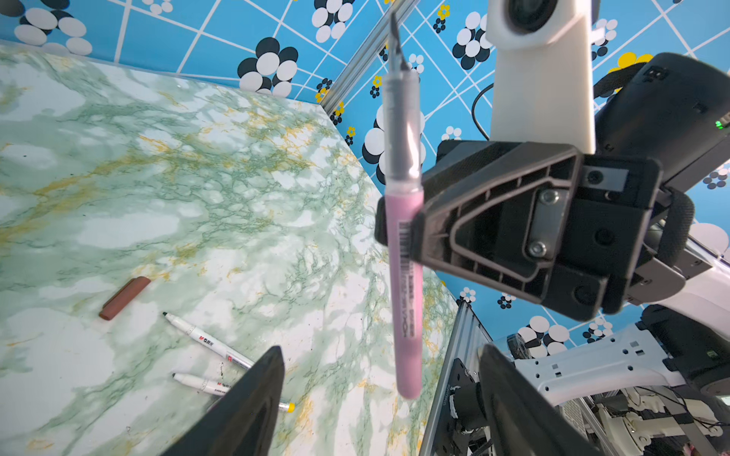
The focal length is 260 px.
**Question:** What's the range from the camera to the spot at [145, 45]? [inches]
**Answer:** 15.9 inches

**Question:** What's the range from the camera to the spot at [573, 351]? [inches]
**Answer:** 15.5 inches

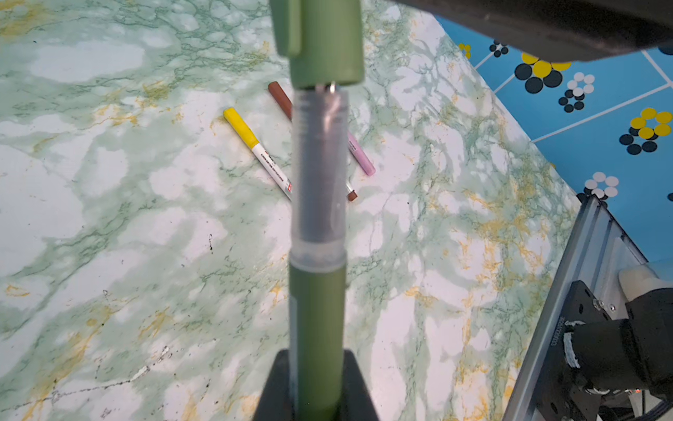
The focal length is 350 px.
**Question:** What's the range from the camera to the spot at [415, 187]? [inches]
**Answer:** 16.4 inches

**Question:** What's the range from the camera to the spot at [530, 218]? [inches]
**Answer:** 20.3 inches

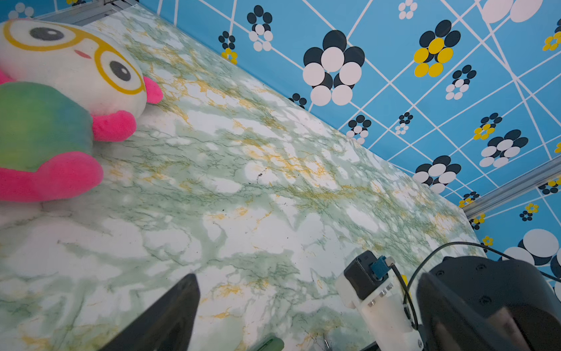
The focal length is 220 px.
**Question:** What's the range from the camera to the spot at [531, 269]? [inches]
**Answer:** 4.6 inches

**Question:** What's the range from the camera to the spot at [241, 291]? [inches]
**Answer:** 10.7 inches

